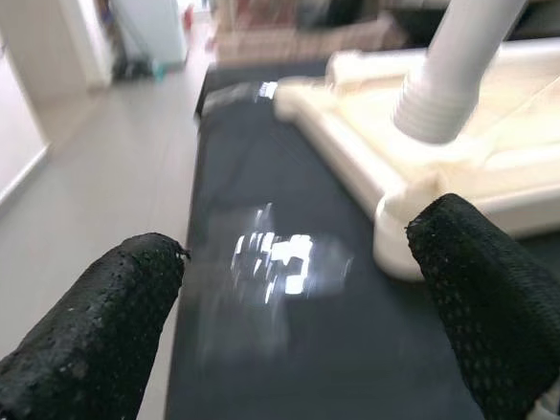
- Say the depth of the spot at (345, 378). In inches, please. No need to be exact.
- Its depth is about 8 inches.
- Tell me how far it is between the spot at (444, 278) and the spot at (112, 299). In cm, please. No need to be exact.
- Somewhere around 7 centimetres.
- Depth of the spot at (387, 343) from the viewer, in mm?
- 224 millimetres.
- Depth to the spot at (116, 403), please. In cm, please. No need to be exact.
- Maybe 6 centimetres.
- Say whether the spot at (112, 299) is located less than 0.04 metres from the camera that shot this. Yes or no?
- No.
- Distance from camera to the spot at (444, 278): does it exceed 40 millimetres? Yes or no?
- Yes.
